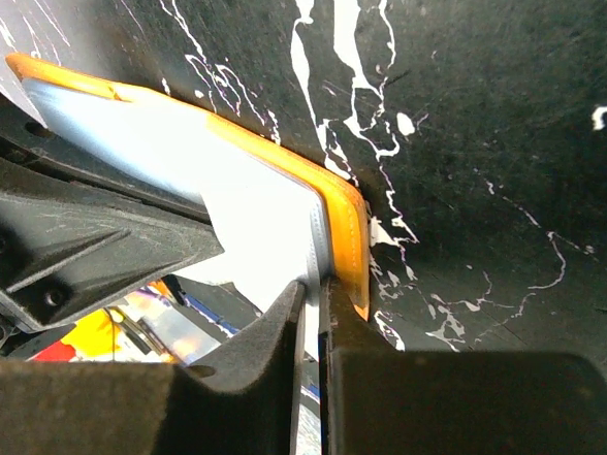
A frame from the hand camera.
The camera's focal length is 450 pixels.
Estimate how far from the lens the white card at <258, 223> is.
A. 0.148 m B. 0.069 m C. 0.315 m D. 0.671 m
A
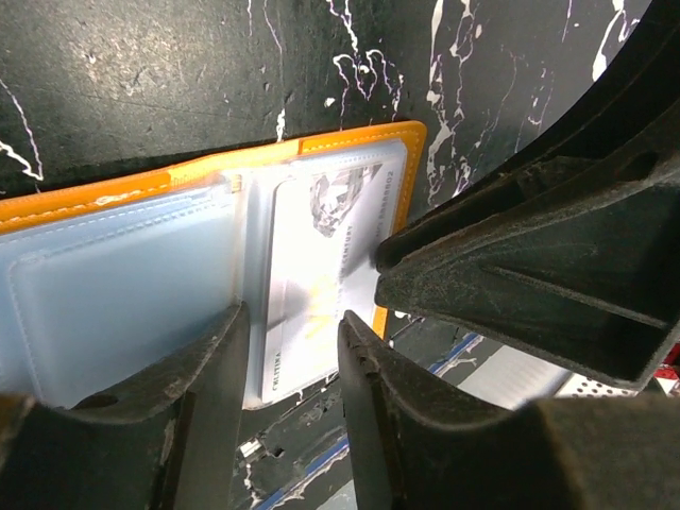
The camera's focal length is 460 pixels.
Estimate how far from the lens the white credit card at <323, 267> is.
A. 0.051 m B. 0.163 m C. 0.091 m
B
